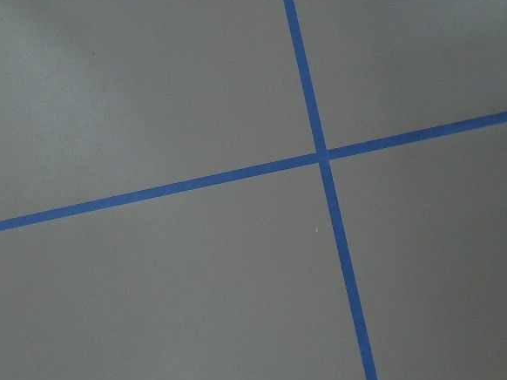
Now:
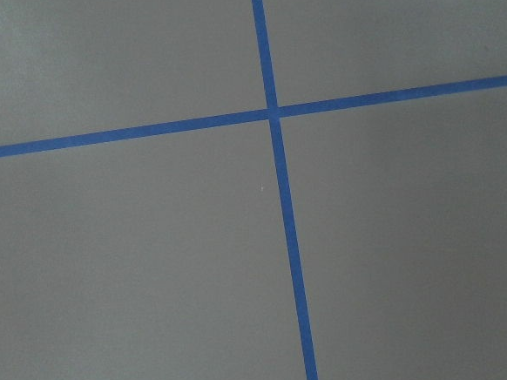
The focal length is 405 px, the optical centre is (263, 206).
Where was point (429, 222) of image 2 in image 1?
[489, 254]
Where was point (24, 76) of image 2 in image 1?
[94, 140]
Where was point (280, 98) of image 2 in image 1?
[328, 141]
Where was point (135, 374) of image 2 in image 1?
out of view
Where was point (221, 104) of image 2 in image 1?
[272, 151]
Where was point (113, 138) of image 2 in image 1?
[175, 190]
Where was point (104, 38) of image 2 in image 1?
[163, 100]
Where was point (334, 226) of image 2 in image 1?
[390, 262]
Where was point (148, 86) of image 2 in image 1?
[204, 140]
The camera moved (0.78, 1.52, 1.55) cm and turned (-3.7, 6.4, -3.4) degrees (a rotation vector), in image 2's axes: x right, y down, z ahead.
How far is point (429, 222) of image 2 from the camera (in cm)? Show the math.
Match in image 1: (489, 254)
Lens distortion: small
With the camera's turn undone = (489, 254) rotated by (3.7, -6.4, 3.4) degrees = (430, 237)
Shift in y = 237 - 222 = 15 px
Pixels from centre = 237 - 206 = 31 px
Depth = (focal length × move down - pixels from centre × move ahead) / shift = (405 × 1.52 - 31 × 1.55) / 15 = (615.6 - 48.05) / 15 = 567.55 / 15 = 37.8 cm
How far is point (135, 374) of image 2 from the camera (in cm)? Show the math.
Match in image 1: out of view, so can't triangulate
Depth ≈ 36.4 cm
